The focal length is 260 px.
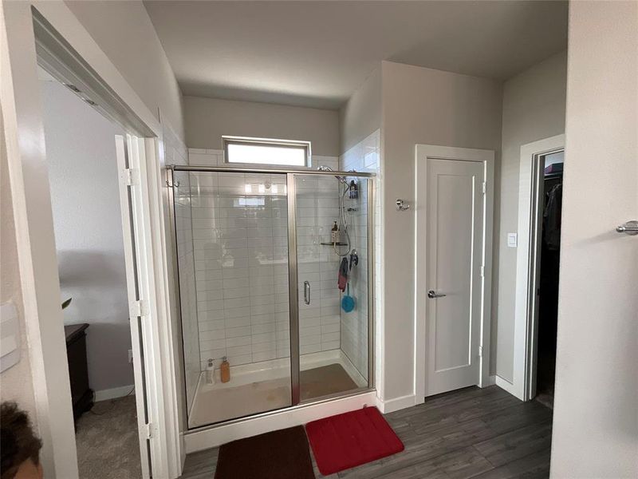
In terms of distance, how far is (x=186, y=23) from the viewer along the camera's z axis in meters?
1.59

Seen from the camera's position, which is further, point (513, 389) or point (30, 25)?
point (513, 389)

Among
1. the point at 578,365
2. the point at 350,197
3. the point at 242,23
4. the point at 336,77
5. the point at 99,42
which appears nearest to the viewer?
the point at 99,42

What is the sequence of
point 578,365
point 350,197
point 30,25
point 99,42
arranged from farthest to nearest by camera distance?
point 350,197 > point 578,365 > point 99,42 > point 30,25

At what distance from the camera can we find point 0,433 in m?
0.43

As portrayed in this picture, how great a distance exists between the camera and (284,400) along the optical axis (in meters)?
2.35

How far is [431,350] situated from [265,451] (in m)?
1.53

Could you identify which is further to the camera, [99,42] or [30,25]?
[99,42]

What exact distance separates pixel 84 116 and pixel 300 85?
1.86 m

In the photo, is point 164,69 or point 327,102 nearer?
point 164,69

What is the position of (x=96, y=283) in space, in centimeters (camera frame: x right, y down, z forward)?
(-195, 38, 231)

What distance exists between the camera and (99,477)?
1.67 meters

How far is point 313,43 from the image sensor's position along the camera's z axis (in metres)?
1.79

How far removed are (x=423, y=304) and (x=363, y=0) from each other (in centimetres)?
211

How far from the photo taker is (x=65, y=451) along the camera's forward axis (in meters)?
0.64

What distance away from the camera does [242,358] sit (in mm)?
2816

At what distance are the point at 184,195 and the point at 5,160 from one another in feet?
6.20

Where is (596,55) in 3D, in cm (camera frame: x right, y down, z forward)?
(113, -75, 108)

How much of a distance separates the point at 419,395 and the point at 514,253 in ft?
4.87

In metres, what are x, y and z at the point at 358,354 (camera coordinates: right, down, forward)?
(0.40, 1.16, 2.64)

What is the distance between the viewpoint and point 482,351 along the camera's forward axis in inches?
96.9

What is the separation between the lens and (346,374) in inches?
109

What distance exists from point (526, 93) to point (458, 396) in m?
2.66
